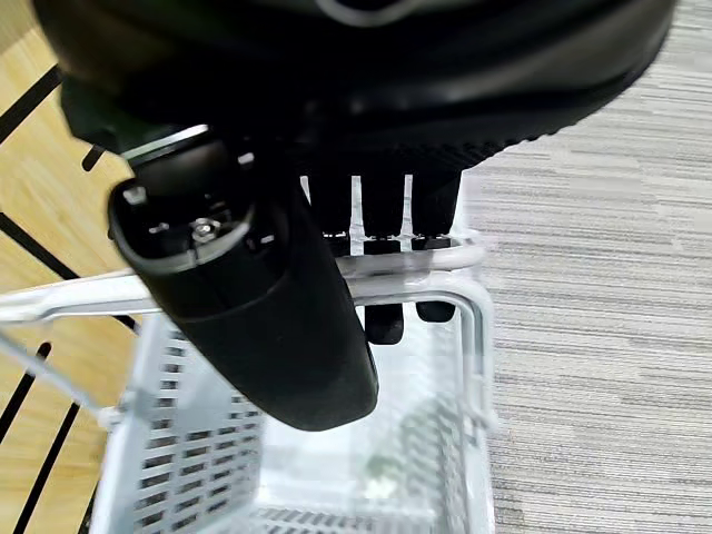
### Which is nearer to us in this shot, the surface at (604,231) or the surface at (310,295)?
The surface at (310,295).

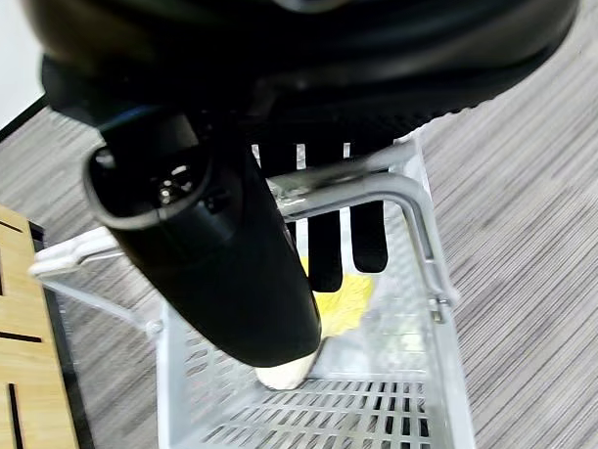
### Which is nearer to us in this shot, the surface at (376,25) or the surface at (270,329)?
The surface at (376,25).

